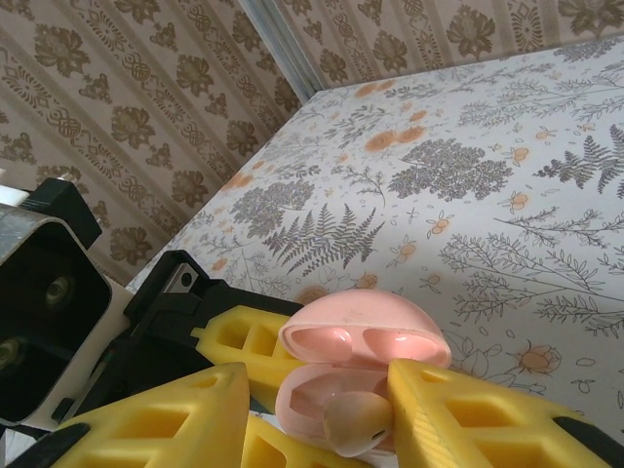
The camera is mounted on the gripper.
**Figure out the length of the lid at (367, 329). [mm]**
It's about 42 mm long.

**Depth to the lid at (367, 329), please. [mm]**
Its depth is about 96 mm.

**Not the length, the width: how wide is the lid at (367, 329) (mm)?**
22 mm wide.

